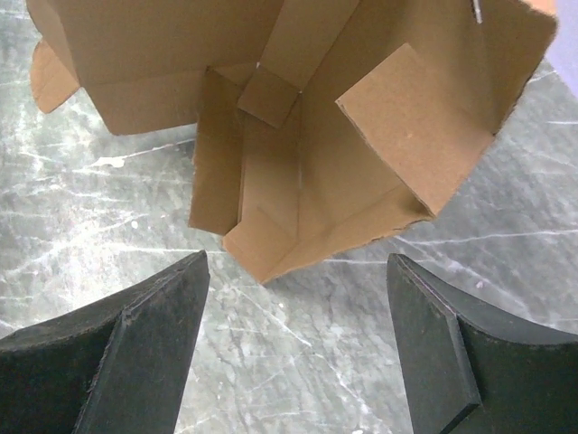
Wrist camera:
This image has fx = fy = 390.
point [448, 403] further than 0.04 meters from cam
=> yes
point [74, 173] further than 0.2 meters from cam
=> yes
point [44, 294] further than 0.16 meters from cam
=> yes
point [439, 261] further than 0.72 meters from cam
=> no
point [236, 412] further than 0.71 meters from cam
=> no
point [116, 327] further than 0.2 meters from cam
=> no
